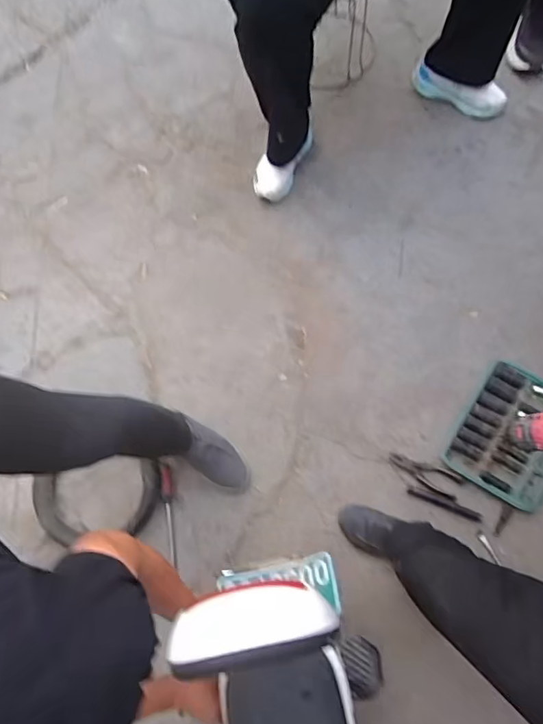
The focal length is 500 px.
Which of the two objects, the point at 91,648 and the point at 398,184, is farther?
the point at 398,184

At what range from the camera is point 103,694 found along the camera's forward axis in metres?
0.46

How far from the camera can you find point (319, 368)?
1347mm

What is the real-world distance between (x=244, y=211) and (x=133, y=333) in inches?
18.69

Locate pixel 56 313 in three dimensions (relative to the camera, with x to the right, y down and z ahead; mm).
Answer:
(-614, -136, 1434)

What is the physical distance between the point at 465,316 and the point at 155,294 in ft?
2.79

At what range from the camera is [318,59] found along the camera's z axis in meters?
1.59

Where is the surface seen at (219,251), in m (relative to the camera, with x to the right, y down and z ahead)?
(-0.151, -0.318, 1.468)

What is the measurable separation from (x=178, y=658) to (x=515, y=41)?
5.668 feet

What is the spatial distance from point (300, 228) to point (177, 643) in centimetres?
120.8

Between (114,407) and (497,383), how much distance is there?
924mm

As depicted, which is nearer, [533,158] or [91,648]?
[91,648]

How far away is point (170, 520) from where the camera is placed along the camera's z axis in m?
1.20

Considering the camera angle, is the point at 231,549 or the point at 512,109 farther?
the point at 512,109

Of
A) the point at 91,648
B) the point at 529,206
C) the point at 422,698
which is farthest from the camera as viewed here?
the point at 529,206

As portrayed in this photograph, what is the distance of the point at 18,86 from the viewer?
5.629 feet

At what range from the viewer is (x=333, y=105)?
1585mm

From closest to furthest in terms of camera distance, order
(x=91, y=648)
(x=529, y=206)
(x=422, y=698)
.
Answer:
(x=91, y=648)
(x=422, y=698)
(x=529, y=206)

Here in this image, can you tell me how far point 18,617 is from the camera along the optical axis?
1.437ft

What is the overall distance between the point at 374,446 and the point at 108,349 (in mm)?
763

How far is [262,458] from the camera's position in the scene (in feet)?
4.10

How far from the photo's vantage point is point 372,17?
5.339 ft

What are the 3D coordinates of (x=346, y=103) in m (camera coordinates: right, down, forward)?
(0.229, -0.785, 1.584)
